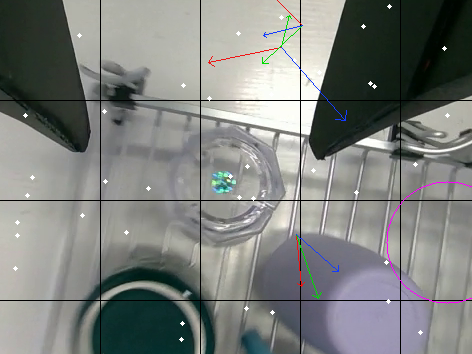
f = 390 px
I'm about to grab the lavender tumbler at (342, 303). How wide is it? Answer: That'd be about 6.2 centimetres.
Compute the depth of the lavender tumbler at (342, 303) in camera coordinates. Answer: Maybe 19.5 centimetres.
